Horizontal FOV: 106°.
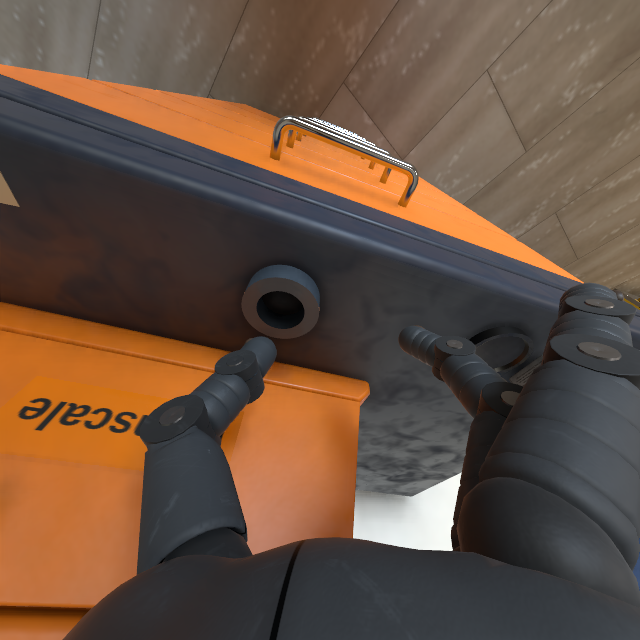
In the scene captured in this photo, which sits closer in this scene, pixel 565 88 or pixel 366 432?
pixel 366 432

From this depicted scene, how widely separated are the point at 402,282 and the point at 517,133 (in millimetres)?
1078

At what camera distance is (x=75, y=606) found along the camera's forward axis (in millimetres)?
90

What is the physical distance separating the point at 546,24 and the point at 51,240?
3.930ft

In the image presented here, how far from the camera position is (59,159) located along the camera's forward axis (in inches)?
4.42

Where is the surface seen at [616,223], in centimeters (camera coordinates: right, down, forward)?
(121.4, -39.5, 97.8)

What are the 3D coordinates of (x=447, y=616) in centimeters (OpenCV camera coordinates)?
(1.2, 2.9, 2.3)

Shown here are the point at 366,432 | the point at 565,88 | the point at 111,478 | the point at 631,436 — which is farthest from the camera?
the point at 565,88

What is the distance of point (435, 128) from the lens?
2.617ft

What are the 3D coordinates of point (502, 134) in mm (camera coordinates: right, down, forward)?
(614, -624, 803)

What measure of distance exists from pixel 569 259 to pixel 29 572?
5.357 feet

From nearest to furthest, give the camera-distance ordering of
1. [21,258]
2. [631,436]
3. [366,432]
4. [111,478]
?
[631,436]
[111,478]
[21,258]
[366,432]

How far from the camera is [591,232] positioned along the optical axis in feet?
3.292

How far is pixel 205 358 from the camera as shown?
0.182 metres

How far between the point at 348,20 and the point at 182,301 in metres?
0.961

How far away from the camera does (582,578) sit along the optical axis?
0.027 m

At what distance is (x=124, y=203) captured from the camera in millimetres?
124

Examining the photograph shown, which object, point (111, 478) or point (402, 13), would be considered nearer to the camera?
point (111, 478)

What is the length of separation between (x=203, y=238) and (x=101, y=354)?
0.109m

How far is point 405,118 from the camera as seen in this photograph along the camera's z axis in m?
0.783

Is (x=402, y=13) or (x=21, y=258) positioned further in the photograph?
(x=402, y=13)

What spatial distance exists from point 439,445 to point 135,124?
425 mm

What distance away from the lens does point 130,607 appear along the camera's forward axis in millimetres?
32
